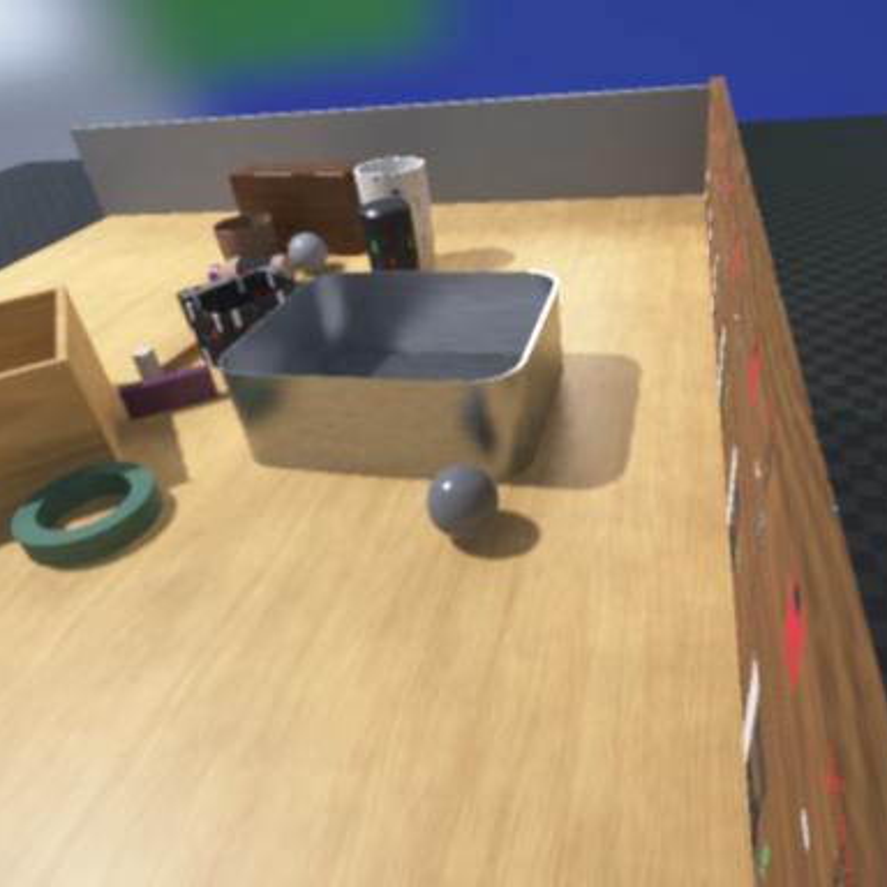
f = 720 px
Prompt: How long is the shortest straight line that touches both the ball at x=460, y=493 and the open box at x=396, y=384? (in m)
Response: ~0.033m

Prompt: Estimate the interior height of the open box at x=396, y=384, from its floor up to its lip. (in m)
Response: ~0.096m

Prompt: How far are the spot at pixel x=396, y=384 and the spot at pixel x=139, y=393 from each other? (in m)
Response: ~0.343m

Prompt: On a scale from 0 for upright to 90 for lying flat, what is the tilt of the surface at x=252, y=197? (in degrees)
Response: ~0°

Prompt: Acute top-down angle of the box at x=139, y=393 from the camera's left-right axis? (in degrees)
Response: ~18°

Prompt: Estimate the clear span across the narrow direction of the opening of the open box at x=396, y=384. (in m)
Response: ~0.225m

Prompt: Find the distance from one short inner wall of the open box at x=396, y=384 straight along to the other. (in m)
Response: ~0.274m

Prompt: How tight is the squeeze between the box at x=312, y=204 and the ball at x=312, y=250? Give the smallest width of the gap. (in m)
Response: ~0.036m

